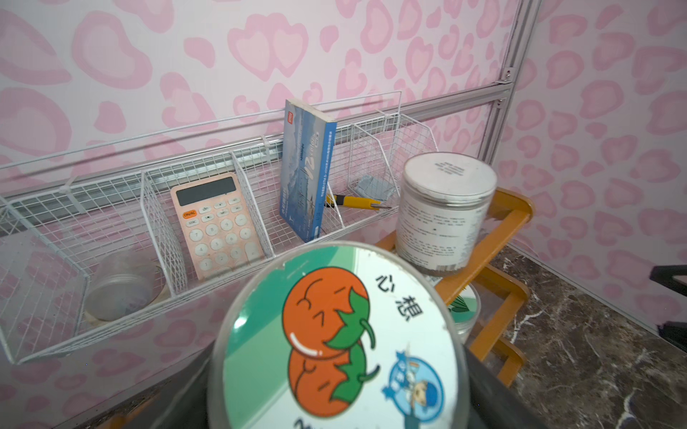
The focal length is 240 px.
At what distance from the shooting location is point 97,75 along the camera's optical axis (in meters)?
0.274

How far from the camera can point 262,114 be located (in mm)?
380

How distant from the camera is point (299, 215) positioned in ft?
1.223

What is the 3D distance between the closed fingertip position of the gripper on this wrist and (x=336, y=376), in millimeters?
21

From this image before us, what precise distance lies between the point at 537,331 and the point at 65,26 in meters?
0.847

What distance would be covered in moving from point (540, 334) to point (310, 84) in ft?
2.107

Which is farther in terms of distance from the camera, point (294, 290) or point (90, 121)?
point (90, 121)

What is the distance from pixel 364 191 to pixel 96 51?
0.405 meters

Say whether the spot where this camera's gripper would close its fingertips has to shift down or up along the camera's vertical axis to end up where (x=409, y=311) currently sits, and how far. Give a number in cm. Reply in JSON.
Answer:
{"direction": "up", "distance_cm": 1.7}

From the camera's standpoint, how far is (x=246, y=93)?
1.173 ft

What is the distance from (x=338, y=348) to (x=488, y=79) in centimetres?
75.9

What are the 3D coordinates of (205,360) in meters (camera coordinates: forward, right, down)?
(0.079, -0.043, 0.046)

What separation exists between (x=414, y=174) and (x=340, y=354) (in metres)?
0.188

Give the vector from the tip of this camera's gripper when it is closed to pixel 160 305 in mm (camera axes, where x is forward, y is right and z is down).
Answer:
(155, -182, 39)

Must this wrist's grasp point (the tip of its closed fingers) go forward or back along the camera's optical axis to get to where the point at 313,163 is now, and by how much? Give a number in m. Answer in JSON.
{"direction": "forward", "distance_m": 0.216}

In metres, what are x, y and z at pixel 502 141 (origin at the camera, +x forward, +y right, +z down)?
(0.708, 0.491, -0.199)

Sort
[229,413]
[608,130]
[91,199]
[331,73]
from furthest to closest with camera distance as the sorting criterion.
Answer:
[608,130] → [331,73] → [91,199] → [229,413]

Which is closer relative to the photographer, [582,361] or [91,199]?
[91,199]

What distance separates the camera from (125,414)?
435 millimetres

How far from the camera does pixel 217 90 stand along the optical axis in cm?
33.8

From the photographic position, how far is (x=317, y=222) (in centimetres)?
35.0

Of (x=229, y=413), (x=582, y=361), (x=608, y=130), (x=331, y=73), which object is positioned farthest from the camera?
(x=608, y=130)

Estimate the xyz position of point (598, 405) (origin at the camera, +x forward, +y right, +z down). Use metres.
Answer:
(0.400, 0.439, 0.300)

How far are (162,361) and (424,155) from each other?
24.09 inches

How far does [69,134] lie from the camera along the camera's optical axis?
0.924 feet

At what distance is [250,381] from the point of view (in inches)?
2.91

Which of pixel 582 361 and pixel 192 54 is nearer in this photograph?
pixel 192 54
